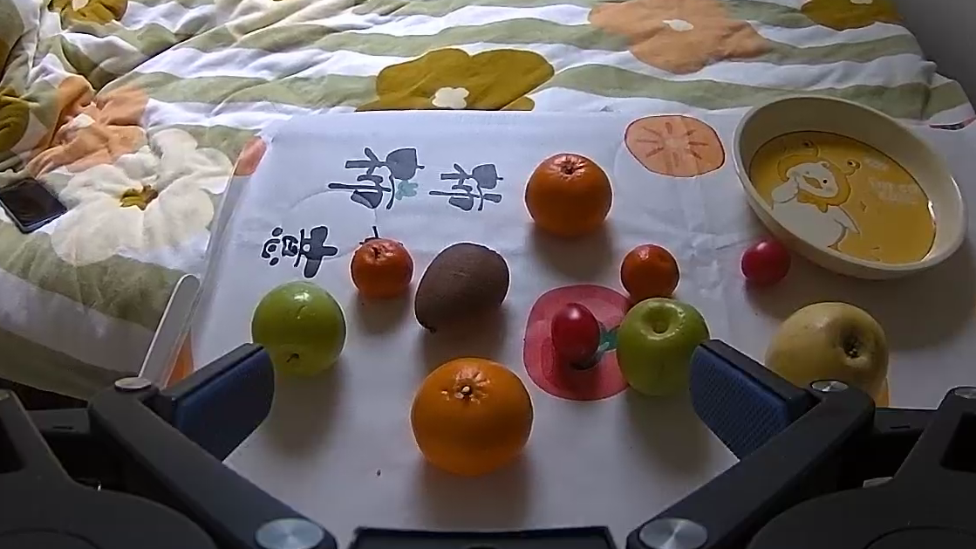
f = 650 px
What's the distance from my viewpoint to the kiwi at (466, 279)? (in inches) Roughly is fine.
Somewhere near 15 in.
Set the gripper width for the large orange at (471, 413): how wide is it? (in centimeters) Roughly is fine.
I'd put it at 6 cm.
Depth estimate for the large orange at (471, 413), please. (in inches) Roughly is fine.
12 in from the camera.
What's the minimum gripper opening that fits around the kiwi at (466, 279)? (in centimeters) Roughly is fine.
That'd be about 6 cm.
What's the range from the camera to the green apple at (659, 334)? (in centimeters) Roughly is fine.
I'd estimate 33 cm.
